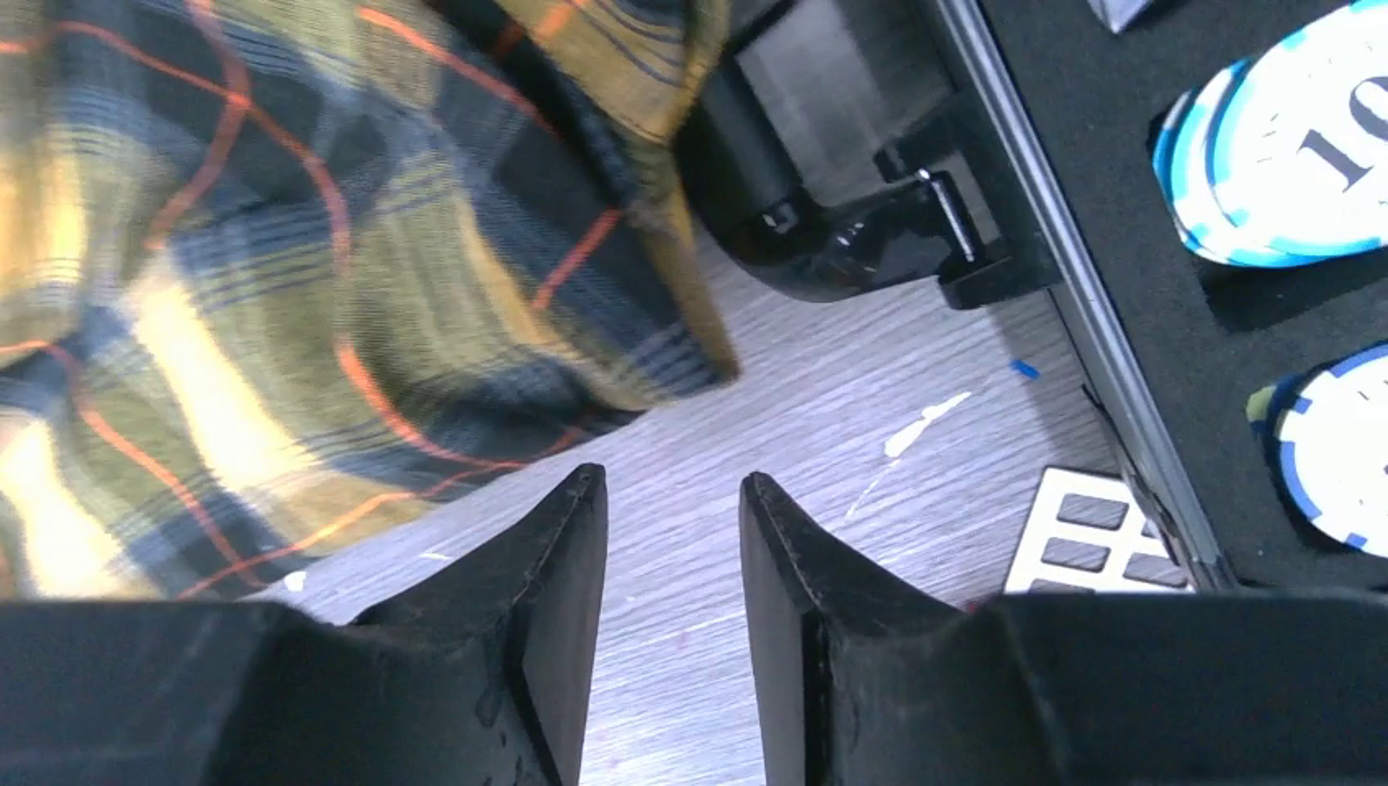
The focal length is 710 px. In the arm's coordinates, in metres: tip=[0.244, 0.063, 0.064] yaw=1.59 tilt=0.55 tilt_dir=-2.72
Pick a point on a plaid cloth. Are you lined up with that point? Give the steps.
Plaid cloth: pixel (354, 293)
Spot straight below the gripper: (719, 396)
Error right in the image ≈ -0.072 m
Error up in the image ≈ 0.036 m
Image right, in the arm's axes = (cos(yaw), sin(yaw)) = (cos(1.59), sin(1.59)) = (-0.019, 1.000)
Image up, in the arm's axes = (-sin(yaw), cos(yaw)) = (-1.000, -0.019)
Move = error right × image right + error up × image up = -0.072 × (-0.019, 1.000) + 0.036 × (-1.000, -0.019) = (-0.035, -0.073) m
Target = tip + move = (0.244, 0.063) + (-0.035, -0.073) = (0.209, -0.010) m
Distance to move = √((-0.035)² + (-0.073)²) = 0.081 m
Lined up (within 0.02 m)? 0.081 ≥ 0.02, so no
